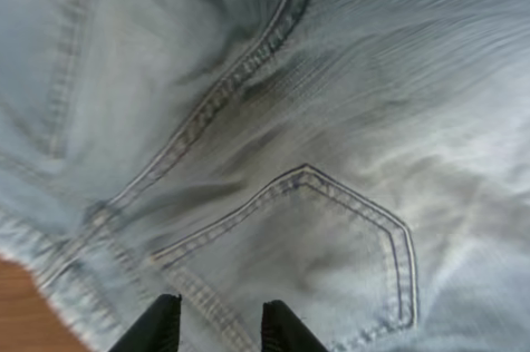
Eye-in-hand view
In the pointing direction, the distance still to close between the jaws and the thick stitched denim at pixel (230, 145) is 0.121 m.
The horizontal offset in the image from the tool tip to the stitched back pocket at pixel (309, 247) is 0.054 m right.
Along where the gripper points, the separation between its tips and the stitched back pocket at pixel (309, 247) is 0.114 m.
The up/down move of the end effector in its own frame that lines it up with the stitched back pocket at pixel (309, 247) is 0.061 m down.
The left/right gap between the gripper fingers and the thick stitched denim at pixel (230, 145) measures 0.004 m right.
